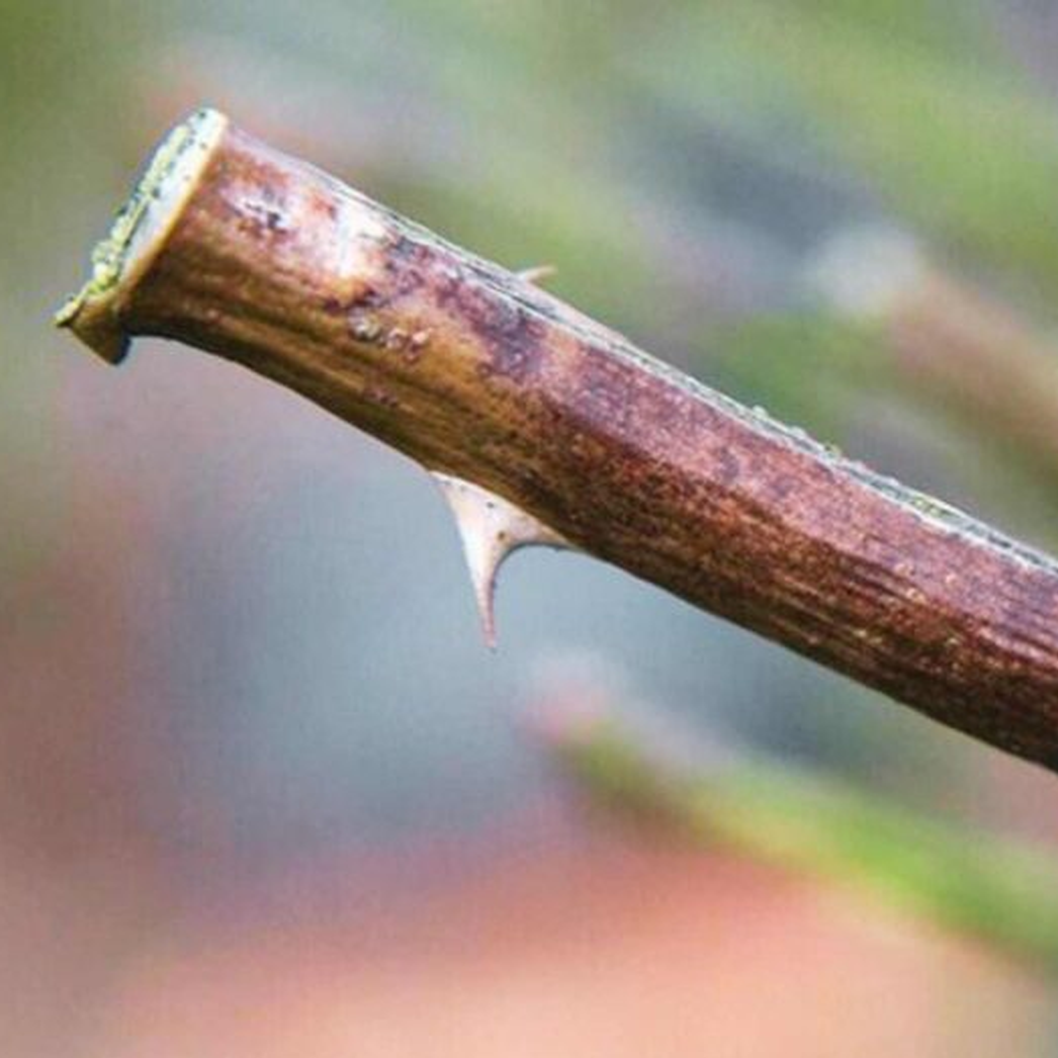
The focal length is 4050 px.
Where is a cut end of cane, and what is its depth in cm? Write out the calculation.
Position in the image: (140, 233)
Endpoints: (83, 342), (209, 108)
Apparent size = √((209 - 83)² + (342 - 108)²) = 266 px
True size ≈ 1.5 cm
Depth = focal length × true size / apparent size = 4050 × 1.5 / 266 = 22.8 cm
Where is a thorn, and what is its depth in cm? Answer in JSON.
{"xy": [490, 539], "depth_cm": 24.0}
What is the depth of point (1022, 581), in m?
0.24
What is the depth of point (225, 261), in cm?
22.9
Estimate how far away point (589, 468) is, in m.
0.23
